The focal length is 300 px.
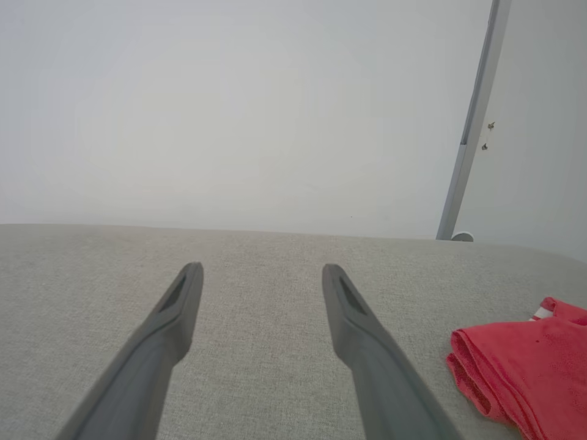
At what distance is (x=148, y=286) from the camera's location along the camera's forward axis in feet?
1.017

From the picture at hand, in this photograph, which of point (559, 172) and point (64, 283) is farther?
point (559, 172)

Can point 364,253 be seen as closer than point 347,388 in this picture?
No

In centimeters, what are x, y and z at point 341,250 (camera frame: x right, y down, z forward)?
(5.8, 3.8, 38.1)

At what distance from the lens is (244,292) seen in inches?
12.02

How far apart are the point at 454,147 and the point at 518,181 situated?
142 mm

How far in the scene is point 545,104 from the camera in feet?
1.603

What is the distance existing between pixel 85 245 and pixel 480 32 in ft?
2.062

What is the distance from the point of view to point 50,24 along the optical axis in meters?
0.388

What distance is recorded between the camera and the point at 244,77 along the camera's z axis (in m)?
0.455

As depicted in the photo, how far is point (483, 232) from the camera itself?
2.010ft

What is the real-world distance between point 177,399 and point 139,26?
1.577 ft

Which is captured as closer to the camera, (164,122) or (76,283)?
(76,283)

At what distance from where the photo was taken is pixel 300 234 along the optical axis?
41.6 cm

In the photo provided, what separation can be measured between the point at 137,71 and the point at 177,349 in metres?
0.489

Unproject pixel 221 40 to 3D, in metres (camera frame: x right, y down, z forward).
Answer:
(-0.107, -0.267, 0.432)

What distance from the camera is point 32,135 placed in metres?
0.451

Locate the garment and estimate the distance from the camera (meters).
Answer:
(559, 367), 0.199 meters
